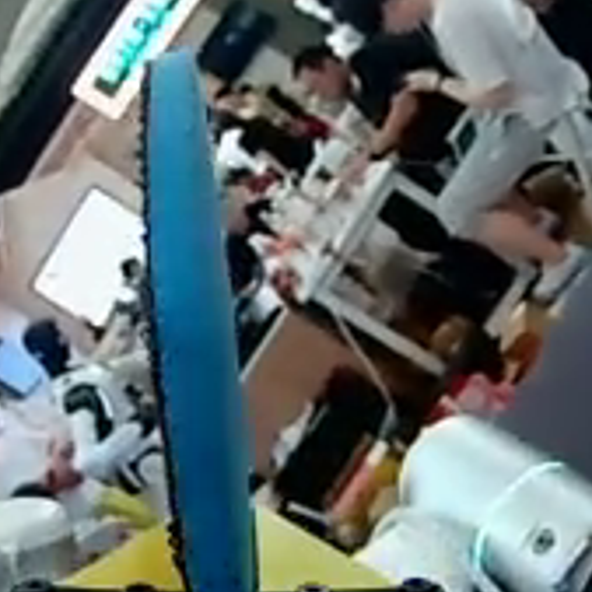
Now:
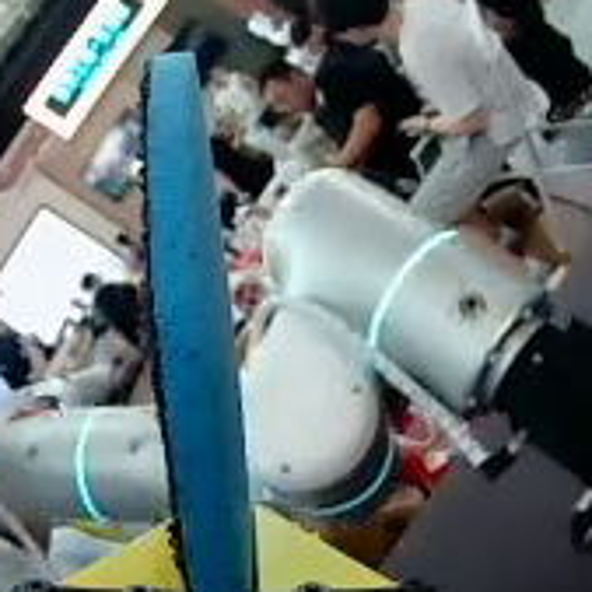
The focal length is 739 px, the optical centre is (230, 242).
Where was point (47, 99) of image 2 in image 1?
[95, 80]
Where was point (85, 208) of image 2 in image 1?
[134, 188]
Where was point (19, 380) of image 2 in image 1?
[58, 366]
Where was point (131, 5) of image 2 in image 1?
out of view
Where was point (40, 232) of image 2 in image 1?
[90, 213]
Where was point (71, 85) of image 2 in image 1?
[119, 66]
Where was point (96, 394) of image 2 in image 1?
[135, 381]
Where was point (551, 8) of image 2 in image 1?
out of view
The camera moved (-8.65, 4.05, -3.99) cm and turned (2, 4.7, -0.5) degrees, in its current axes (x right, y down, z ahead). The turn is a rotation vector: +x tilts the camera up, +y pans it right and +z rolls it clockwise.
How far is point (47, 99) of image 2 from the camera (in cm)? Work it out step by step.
Same point in image 1: (95, 80)
Lens distortion: too large to triangulate
Depth ≈ 709.8 cm
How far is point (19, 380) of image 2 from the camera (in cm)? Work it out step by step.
Same point in image 1: (58, 366)
Lens distortion: too large to triangulate
Depth ≈ 315.3 cm
